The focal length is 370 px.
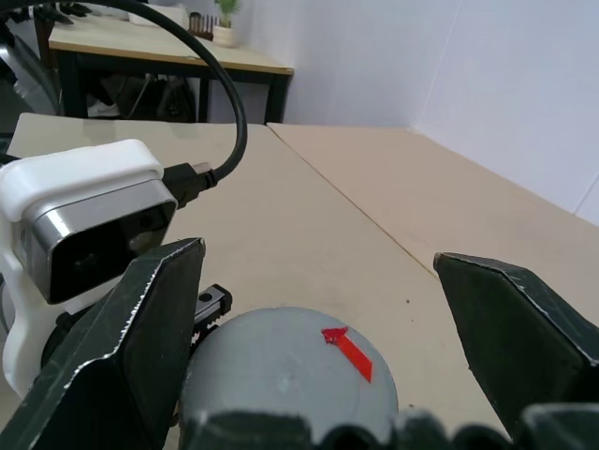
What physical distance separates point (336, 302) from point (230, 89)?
0.659 feet

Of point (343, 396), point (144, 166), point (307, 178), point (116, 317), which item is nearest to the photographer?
point (116, 317)

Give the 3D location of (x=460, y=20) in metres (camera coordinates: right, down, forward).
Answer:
(0.347, -0.428, 0.769)

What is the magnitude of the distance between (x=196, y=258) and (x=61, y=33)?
1.285 metres

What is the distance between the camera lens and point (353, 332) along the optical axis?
3.82 inches

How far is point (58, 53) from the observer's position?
3.202 feet

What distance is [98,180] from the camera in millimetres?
107

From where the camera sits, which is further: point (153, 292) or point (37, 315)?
point (37, 315)

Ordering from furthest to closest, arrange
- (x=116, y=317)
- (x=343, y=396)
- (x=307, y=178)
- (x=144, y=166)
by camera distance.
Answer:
1. (x=307, y=178)
2. (x=144, y=166)
3. (x=343, y=396)
4. (x=116, y=317)

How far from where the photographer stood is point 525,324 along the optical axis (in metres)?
0.067

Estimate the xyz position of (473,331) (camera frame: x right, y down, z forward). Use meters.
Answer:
(0.041, 0.025, 0.085)

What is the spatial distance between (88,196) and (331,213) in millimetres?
374

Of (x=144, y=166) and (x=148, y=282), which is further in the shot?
(x=144, y=166)

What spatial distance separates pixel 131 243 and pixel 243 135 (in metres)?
0.087

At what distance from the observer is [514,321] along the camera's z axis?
0.070 m

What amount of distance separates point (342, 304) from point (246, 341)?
9.57 inches

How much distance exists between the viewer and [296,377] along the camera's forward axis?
0.081 m

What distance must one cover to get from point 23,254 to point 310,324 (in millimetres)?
86

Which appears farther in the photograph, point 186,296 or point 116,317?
point 186,296

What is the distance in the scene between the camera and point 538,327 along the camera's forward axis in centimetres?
6.4

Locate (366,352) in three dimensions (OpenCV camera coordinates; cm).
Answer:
(1.8, 3.2, 9.2)

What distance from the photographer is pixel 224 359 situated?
0.264ft

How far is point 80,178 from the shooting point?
10.3cm
